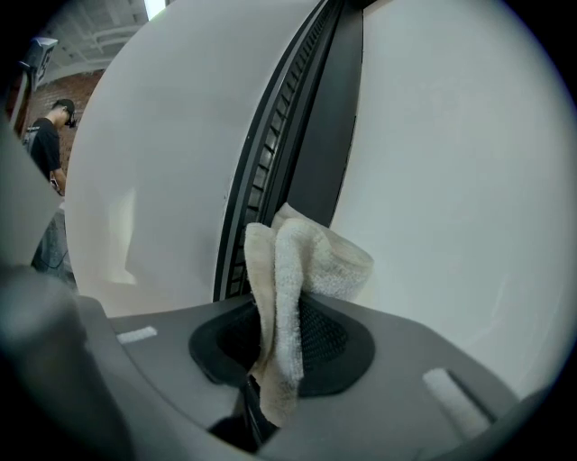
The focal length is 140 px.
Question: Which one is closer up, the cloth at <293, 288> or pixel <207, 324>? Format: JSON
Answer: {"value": "pixel <207, 324>"}

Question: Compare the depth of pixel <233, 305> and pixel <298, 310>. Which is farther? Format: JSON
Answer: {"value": "pixel <298, 310>"}

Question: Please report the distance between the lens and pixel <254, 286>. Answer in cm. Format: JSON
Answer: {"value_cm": 8.8}

